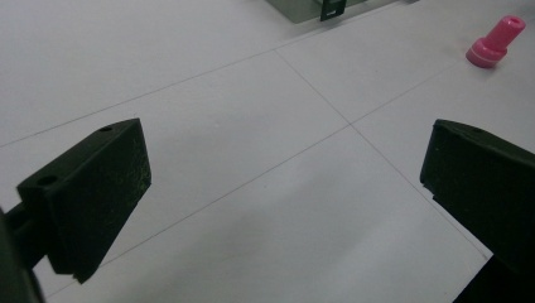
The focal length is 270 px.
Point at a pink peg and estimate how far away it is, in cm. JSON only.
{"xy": [487, 52], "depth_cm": 23.5}
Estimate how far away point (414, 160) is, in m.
0.181
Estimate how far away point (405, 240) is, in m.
0.150
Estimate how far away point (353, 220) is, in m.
0.153
